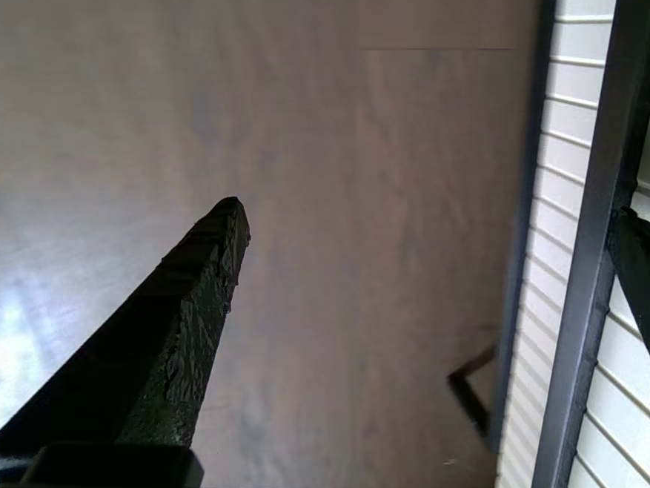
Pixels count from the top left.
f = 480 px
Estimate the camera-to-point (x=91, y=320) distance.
40.2 centimeters
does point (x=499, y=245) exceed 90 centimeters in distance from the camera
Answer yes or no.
no
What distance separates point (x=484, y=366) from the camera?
47.8 centimeters
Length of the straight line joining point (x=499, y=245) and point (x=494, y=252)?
0.7 centimeters
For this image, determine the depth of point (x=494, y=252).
42.2 centimeters
